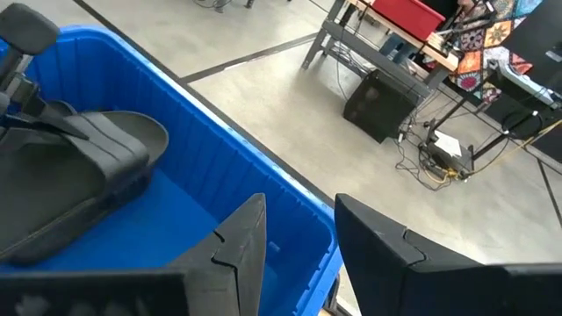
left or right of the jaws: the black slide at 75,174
Left
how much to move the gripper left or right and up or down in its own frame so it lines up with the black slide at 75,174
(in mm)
314 mm left, then 118 mm down
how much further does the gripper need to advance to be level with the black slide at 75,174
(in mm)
Roughly 287 mm
